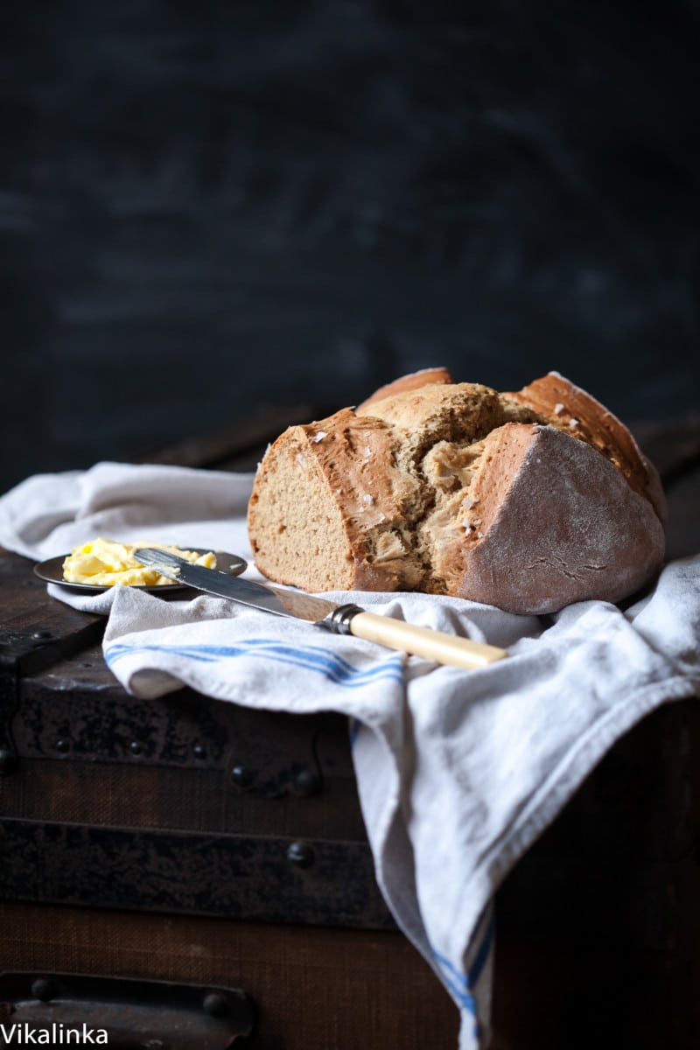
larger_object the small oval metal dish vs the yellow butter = the small oval metal dish
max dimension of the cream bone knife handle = 8.2 centimetres
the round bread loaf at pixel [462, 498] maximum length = 20.7 centimetres
